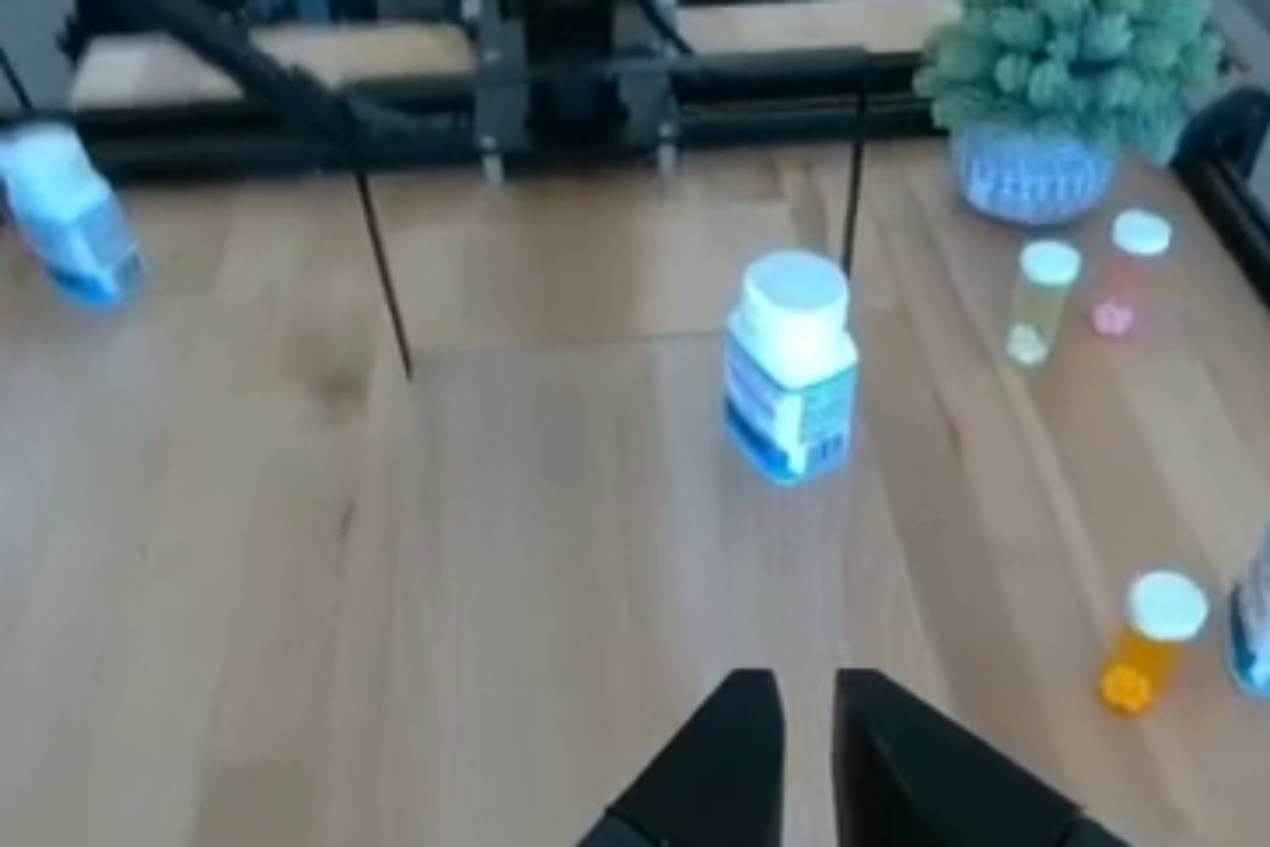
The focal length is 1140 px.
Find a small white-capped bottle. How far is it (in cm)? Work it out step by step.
Position in the image: (788, 348)
Endpoints: (790, 250), (790, 481)
Size in pixels = 481 - 250 = 231 px
Physical size: about 9.1 cm
Depth = focal length * physical size / size in pixels = 1140 * 9.1 / 231 = 44.9 cm
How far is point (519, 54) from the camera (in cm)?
70.1
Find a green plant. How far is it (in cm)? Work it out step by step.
Position in the image: (1079, 54)
Endpoints: (958, 19), (1218, 59)
Size in pixels = sqrt((1218 - 958)^2 + (59 - 19)^2) = 263 px
Physical size: about 13.7 cm
Depth = focal length * physical size / size in pixels = 1140 * 13.7 / 263 = 59.4 cm
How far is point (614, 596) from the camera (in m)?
0.435
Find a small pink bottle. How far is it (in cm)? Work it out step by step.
Position in the image: (1138, 229)
Endpoints: (1109, 333), (1150, 210)
Size in pixels = sqrt((1150 - 1109)^2 + (333 - 210)^2) = 130 px
Physical size: about 6.6 cm
Depth = focal length * physical size / size in pixels = 1140 * 6.6 / 130 = 57.9 cm
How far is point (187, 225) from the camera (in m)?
0.679
